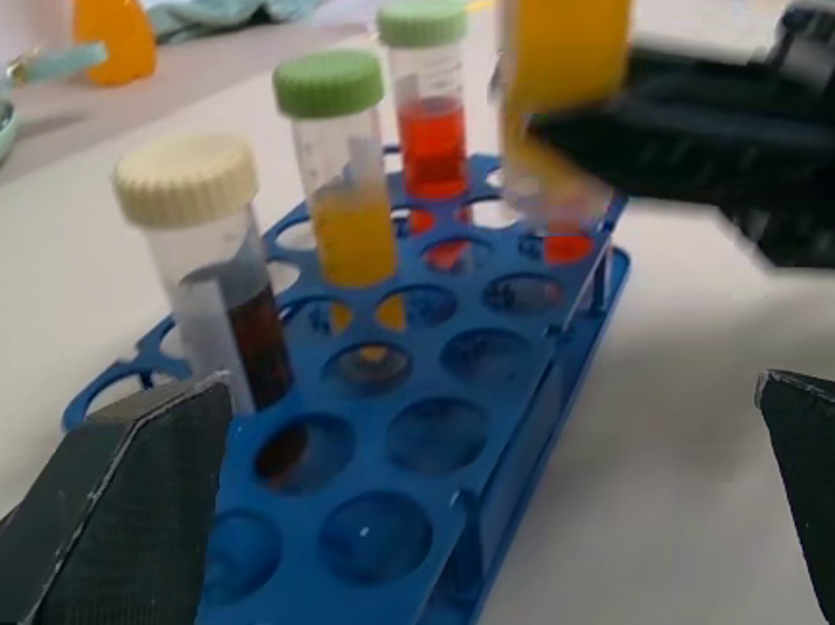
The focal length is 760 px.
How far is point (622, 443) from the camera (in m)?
0.240
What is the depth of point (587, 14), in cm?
15.7
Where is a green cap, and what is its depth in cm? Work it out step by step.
Pixel: (333, 83)
Opposite edges: (275, 93), (381, 75)
Span in pixels = sqrt((381 - 275)^2 + (93 - 75)^2) = 108 px
Real span ≈ 3.3 cm
Depth = focal length * real span / span in pixels = 760 * 3.3 / 108 = 23.2 cm
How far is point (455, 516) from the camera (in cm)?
17.2
